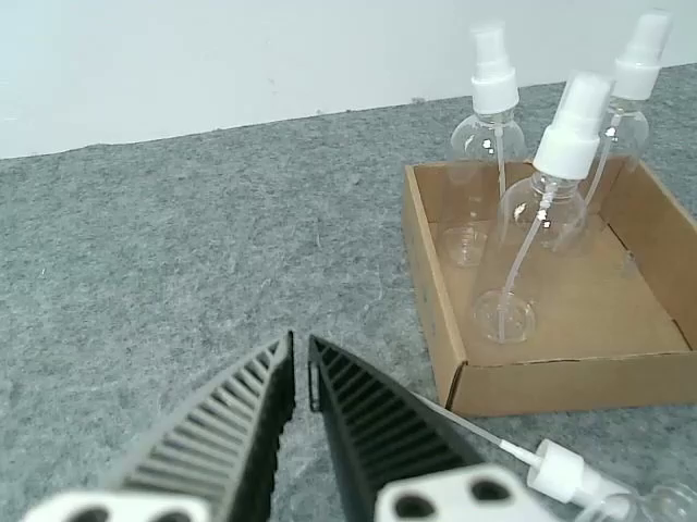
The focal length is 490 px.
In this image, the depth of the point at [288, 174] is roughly 18.1 inches.
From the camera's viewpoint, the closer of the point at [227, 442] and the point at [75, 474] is the point at [227, 442].
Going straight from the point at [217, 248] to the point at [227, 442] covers 12.7 inches.
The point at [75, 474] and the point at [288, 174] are 11.5 inches apart.
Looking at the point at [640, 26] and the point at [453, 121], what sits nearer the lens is the point at [640, 26].
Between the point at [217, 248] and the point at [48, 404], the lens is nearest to the point at [48, 404].
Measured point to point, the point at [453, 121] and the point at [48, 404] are 17.1 inches apart.
